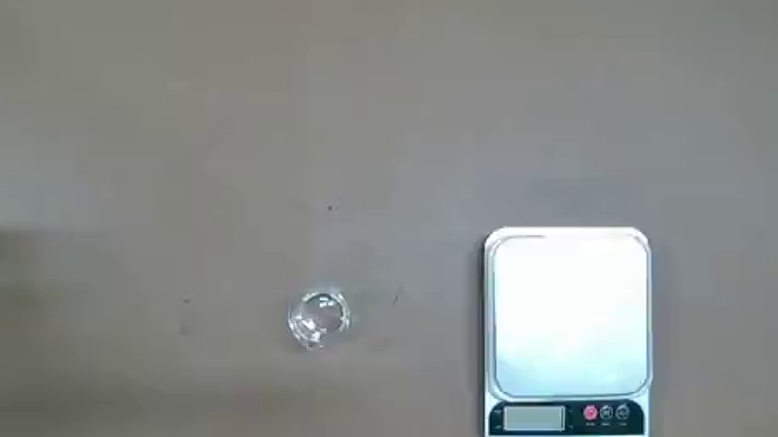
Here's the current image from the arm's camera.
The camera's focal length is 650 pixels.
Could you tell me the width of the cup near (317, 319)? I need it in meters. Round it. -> Probably around 0.06 m.
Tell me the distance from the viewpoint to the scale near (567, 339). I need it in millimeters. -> About 560 mm.
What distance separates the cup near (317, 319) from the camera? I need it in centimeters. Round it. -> 59 cm or so.
